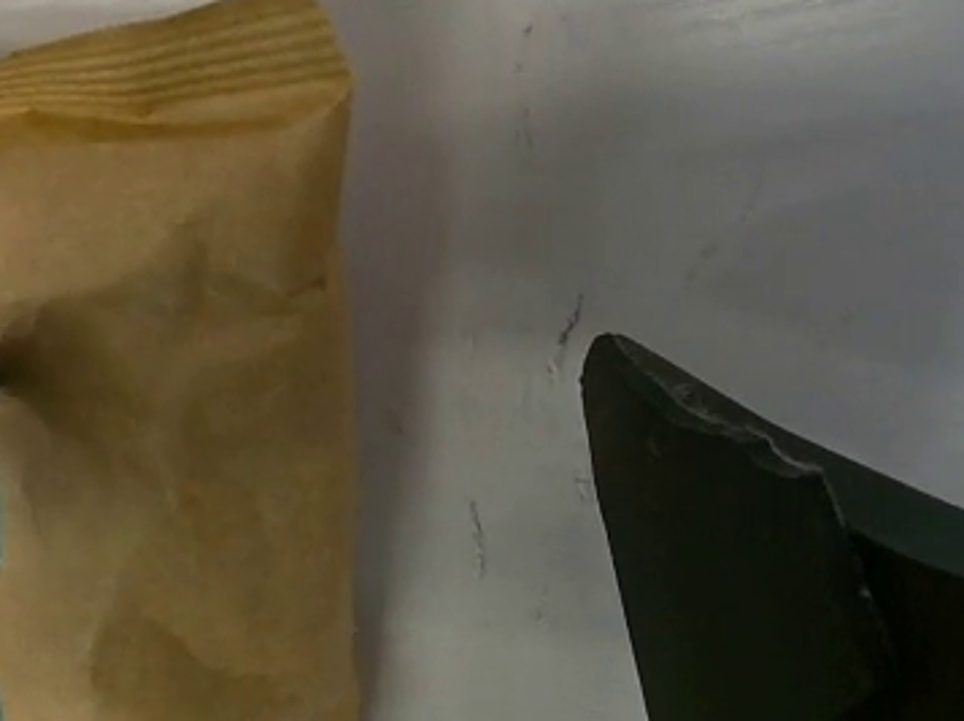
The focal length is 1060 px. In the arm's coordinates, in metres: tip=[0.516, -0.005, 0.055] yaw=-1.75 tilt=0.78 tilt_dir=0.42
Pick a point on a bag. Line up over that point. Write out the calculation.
Bag: at (133, 698)
Going straight down, the gripper lands at: (285, 357)
Gap right in the image ~ -0.014 m
Gap up in the image ~ -0.049 m
Image right, in the arm's axes = (cos(yaw), sin(yaw)) = (cos(-1.75), sin(-1.75)) = (-0.178, -0.984)
Image up, in the arm's axes = (-sin(yaw), cos(yaw)) = (0.984, -0.178)
Move = gap right * image right + gap up * image up = -0.014 * (-0.178, -0.984) + (-0.049) * (0.984, -0.178) = (-0.046, 0.022) m
New position = tip + move = (0.516, -0.005) + (-0.046, 0.022) = (0.470, 0.017) m
Distance to move = sqrt((-0.046)**2 + 0.022**2) = 0.051 m
Lined up before moving (within 0.02 m)? 0.051 >= 0.02, so no
